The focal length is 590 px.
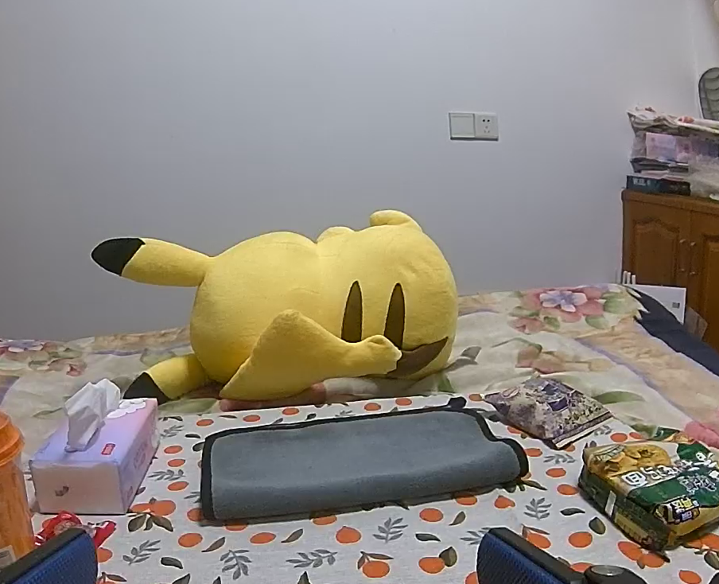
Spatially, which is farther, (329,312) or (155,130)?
(155,130)

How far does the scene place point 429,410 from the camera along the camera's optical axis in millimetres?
693

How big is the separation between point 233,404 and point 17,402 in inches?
13.55

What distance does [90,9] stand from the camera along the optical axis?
1.632 metres

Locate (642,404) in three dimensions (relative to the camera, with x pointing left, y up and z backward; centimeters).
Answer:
(-39.9, -14.0, -75.1)

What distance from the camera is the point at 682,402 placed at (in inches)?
30.40

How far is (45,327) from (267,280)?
4.461 ft

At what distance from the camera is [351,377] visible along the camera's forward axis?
79.4cm

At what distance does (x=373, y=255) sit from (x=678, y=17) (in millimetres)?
2048

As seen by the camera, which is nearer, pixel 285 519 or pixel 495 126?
pixel 285 519

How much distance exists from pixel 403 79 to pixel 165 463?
160.8cm

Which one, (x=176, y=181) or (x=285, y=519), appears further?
(x=176, y=181)

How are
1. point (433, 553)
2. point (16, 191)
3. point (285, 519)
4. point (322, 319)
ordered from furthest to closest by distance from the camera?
1. point (16, 191)
2. point (322, 319)
3. point (285, 519)
4. point (433, 553)

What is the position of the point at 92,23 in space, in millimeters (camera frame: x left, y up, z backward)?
(818, 910, -1644)

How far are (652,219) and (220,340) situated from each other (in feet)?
5.570

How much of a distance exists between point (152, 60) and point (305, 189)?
655mm

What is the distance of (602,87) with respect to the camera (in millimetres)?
1996

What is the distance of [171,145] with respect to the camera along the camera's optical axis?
1.775m

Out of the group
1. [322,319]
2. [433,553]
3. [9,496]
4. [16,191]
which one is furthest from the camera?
[16,191]

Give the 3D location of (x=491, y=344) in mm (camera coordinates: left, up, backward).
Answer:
(-234, -89, -1034)

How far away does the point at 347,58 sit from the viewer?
6.010ft

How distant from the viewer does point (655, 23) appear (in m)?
1.979

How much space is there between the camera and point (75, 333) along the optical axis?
1.821m
